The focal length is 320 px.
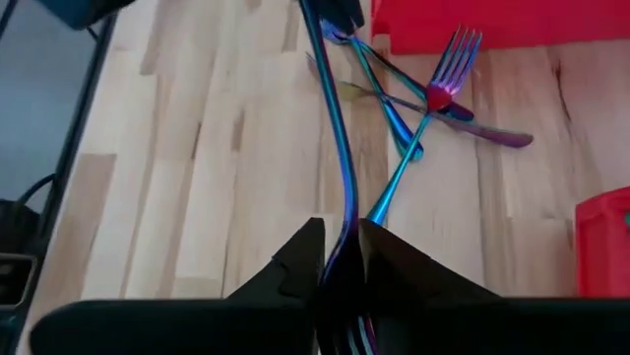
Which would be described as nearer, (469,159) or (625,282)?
(625,282)

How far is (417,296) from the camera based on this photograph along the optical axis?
6.0 centimetres

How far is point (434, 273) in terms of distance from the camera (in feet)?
0.22

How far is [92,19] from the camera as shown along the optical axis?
13.2cm

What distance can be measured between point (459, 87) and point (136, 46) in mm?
345

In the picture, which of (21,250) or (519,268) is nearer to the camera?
(519,268)

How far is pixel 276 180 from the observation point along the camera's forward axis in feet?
0.90

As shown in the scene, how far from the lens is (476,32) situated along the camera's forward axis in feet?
0.85

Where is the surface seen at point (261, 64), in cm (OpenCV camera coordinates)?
(-5.3, -11.4, 31.7)

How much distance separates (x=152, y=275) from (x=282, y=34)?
25.9 centimetres

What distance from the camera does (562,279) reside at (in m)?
0.21

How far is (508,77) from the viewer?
265 mm

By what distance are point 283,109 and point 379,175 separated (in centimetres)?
10.8

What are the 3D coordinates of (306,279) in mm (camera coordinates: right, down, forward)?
(-2, 20, 64)

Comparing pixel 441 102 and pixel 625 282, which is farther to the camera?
pixel 441 102

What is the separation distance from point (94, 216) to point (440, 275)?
332 mm

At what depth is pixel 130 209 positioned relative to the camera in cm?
29.5
